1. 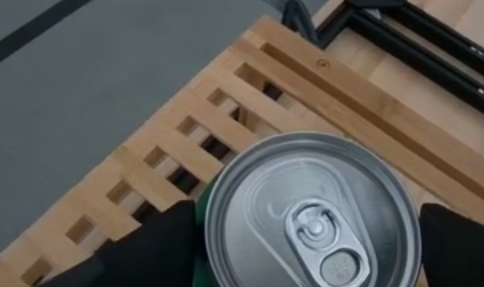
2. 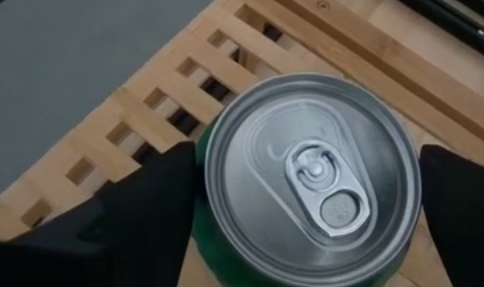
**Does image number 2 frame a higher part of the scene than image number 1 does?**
no

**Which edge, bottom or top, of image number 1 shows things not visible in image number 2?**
top

